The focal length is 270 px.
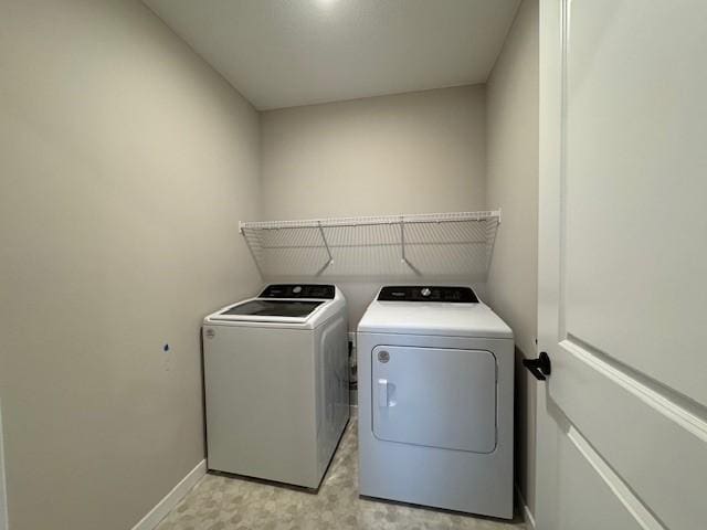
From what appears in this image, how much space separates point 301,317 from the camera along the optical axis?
158cm

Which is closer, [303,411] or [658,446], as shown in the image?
[658,446]

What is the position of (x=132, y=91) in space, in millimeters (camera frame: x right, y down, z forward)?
(-1029, -809, 1260)

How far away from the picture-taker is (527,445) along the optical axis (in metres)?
1.31

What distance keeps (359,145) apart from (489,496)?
236cm

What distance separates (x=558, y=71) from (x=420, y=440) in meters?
1.58

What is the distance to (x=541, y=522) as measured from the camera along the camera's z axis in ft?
3.01

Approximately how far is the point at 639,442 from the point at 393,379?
98 cm

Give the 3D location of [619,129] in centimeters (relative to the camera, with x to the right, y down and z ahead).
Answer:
(52, -27, 53)

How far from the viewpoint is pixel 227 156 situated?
192 cm

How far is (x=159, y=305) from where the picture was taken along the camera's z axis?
1387 mm

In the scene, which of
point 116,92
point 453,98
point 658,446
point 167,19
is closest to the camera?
point 658,446

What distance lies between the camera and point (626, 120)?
1.69ft

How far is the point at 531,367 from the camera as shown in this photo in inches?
34.3

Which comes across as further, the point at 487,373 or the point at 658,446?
the point at 487,373

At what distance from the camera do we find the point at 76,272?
105 cm

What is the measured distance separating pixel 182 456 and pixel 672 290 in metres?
2.10

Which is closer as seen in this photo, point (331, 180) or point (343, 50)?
point (343, 50)

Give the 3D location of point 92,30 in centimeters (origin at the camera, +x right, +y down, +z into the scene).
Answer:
(-107, -96, 111)

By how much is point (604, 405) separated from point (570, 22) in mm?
932

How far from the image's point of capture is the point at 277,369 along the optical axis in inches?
60.3

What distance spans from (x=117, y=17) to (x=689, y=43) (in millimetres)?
1909

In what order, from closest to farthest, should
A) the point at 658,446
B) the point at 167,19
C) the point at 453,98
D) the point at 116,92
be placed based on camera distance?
1. the point at 658,446
2. the point at 116,92
3. the point at 167,19
4. the point at 453,98
